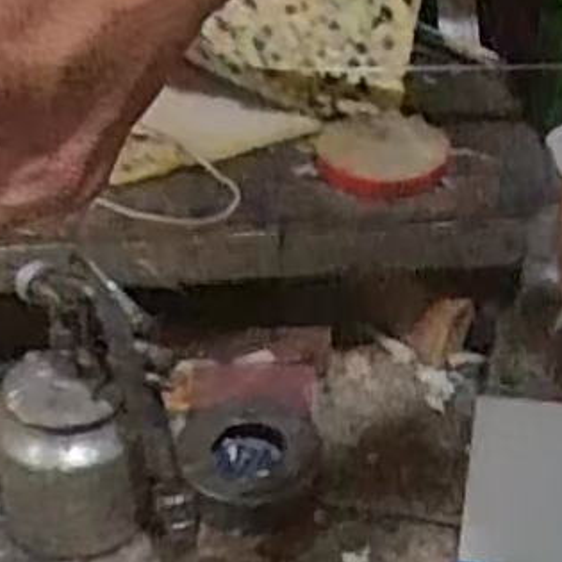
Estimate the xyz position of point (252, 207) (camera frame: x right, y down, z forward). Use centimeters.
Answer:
(-2.0, -5.3, 82.9)

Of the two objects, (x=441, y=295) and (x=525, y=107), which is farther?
(x=525, y=107)

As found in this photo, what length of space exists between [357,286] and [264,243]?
0.10 metres

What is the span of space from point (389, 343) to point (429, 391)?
6.3 cm

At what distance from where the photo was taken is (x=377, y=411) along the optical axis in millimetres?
918

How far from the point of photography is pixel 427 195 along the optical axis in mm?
844

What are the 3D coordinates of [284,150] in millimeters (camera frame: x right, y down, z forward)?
(4, -105, 916)

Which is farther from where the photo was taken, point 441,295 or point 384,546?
point 441,295

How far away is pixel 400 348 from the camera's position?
973mm

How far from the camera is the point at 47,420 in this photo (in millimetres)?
744

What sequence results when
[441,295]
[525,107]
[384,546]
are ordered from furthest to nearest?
[525,107] → [441,295] → [384,546]

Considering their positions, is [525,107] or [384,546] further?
[525,107]

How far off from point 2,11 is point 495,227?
0.68 metres

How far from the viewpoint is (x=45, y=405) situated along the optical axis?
0.75 meters

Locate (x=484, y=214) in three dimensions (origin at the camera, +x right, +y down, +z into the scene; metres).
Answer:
(0.153, -0.049, 0.838)

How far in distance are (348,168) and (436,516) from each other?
0.878ft

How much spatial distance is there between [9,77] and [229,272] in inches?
25.01

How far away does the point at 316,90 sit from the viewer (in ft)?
2.96

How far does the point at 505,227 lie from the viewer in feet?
2.80

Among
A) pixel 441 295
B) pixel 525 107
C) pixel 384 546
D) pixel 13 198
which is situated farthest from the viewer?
pixel 525 107

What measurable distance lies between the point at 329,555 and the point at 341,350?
22.4cm

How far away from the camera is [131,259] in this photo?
0.82 m

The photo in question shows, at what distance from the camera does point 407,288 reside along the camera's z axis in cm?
89.8
